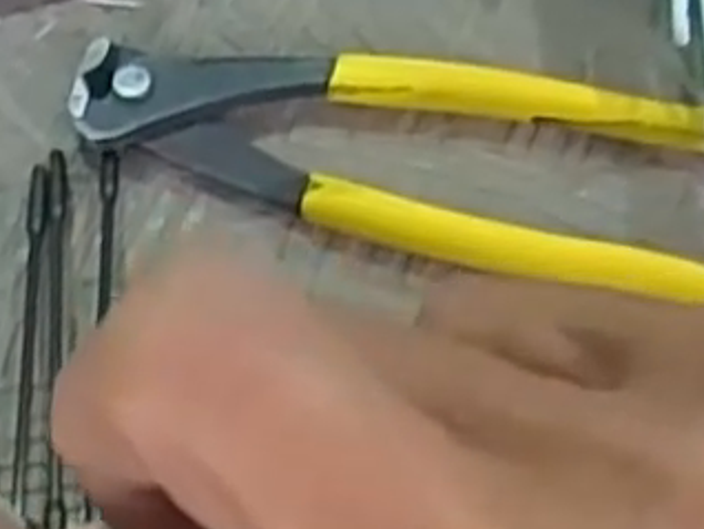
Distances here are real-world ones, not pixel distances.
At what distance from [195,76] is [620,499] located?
22.3 centimetres

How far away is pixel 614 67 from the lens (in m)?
0.328

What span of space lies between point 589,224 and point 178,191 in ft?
0.326

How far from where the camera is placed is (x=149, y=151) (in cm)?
31.5

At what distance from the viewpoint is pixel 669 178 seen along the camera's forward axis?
31.7cm

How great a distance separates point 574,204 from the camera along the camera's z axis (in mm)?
312

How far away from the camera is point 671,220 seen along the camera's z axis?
0.313 m

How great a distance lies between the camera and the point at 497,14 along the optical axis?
1.101ft

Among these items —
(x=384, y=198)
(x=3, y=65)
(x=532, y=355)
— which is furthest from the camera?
(x=3, y=65)

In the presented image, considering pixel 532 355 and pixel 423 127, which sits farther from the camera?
pixel 423 127

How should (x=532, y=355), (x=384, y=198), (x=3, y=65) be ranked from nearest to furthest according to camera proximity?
1. (x=532, y=355)
2. (x=384, y=198)
3. (x=3, y=65)

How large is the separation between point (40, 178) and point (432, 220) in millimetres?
96

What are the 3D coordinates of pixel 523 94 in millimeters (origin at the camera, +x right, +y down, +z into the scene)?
(41, -41, 311)

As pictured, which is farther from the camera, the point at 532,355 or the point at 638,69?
the point at 638,69

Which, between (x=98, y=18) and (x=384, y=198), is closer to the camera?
(x=384, y=198)

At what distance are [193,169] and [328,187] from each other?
3.7 centimetres

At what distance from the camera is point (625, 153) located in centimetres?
31.9

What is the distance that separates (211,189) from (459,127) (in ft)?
0.208

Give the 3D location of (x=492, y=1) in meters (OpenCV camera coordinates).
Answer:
(0.036, -0.068, 0.337)

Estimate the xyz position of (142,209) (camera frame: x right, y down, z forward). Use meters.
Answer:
(-0.051, -0.013, 0.312)

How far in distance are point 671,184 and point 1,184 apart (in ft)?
0.540

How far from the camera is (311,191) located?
30.2 cm

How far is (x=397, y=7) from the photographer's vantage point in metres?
0.337
